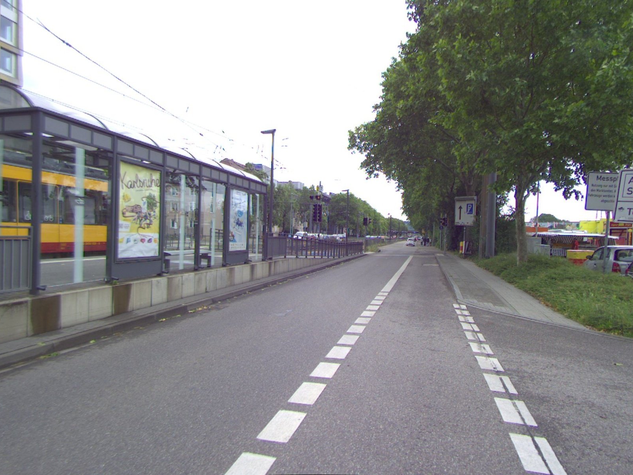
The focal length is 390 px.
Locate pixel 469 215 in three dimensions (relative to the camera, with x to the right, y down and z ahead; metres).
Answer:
(10.92, -1.50, 27.80)

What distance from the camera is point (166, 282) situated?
321 inches

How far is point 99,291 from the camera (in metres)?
6.53

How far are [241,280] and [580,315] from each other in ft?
27.4

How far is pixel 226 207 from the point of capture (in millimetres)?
10945

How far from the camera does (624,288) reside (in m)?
7.96

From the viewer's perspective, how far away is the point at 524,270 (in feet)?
42.2

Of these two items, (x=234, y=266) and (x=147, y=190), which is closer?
(x=147, y=190)

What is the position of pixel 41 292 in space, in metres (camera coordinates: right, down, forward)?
(-4.02, 0.77, 5.66)

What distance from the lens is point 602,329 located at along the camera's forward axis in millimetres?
7302

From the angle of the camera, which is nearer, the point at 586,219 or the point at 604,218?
the point at 604,218

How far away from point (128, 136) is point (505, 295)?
9207 mm

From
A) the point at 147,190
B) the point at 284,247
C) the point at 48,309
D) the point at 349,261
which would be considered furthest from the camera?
the point at 349,261

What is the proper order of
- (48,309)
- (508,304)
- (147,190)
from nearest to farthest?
1. (48,309)
2. (147,190)
3. (508,304)

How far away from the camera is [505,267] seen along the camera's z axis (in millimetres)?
14524

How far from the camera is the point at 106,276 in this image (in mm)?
6877

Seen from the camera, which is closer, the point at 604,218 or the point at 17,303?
the point at 17,303

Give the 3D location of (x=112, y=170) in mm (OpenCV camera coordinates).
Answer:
(-3645, -1143, 6943)

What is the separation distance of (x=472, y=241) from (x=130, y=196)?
2671 cm

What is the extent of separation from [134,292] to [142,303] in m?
0.34

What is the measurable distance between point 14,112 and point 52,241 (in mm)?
10346

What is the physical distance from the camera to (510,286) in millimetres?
11388

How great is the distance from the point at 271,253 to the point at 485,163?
8.45m
